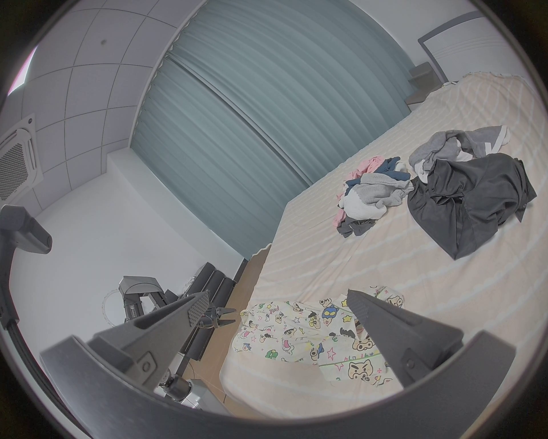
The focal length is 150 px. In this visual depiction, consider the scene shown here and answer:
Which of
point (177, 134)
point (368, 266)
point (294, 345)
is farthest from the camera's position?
point (177, 134)

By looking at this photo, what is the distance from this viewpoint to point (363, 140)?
1.208 meters

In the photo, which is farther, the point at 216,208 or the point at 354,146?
the point at 216,208

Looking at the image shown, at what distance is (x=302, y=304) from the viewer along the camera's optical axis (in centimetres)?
43.5

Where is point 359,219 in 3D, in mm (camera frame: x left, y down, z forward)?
(-304, -2, 483)

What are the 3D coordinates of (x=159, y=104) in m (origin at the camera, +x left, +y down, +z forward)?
(1.502, -1.511, 1.310)

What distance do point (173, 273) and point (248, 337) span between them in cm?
174.0

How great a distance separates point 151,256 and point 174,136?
157.9 centimetres

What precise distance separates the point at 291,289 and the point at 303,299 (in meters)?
0.095

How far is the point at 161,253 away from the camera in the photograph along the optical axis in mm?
1638

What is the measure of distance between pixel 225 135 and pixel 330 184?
1.247 m

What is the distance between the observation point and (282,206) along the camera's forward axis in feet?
6.023

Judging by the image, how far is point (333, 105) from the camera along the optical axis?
110.1cm

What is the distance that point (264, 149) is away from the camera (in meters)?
1.479

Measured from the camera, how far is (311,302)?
427 mm

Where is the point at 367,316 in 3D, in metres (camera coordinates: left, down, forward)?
(-0.056, 0.058, 0.070)

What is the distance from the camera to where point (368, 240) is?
43.0cm

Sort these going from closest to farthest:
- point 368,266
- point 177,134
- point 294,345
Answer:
1. point 294,345
2. point 368,266
3. point 177,134

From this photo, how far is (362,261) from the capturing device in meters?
0.396

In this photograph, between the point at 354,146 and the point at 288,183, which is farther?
the point at 288,183

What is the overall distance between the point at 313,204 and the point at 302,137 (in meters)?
0.770

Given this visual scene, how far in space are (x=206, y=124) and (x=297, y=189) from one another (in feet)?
4.262
